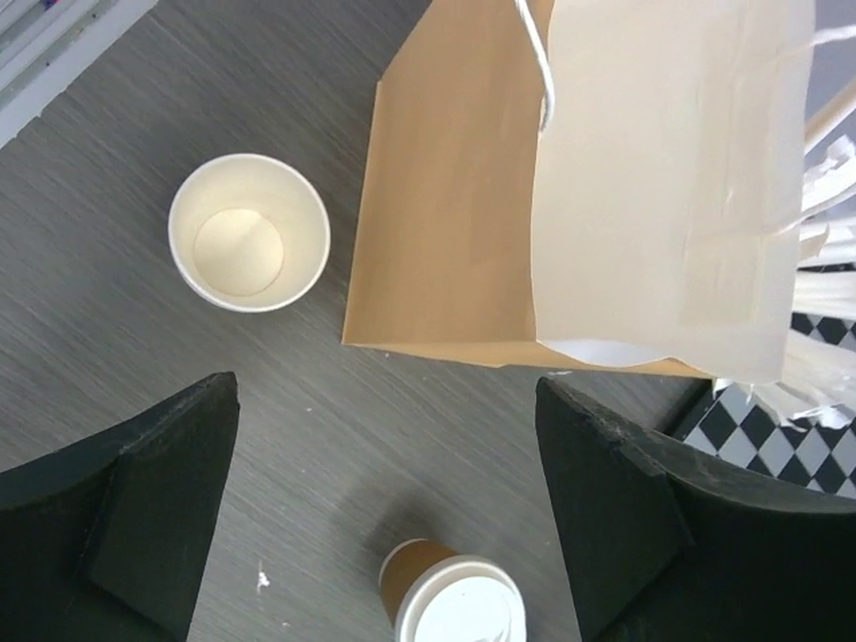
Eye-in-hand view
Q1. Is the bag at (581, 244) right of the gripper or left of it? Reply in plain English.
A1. To bring the tool in line with the bag at (581, 244), nudge it right.

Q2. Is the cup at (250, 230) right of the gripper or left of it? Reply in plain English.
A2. To bring the tool in line with the cup at (250, 230), nudge it left.

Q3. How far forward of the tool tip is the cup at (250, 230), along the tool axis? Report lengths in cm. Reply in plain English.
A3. Depth-wise, along the approach, the cup at (250, 230) lies in front of the fingers by 23.0 cm.

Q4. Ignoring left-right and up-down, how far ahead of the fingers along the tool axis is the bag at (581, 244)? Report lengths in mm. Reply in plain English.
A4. Moving straight along its axis, the tool tip reaches the level of the bag at (581, 244) after 62 mm.

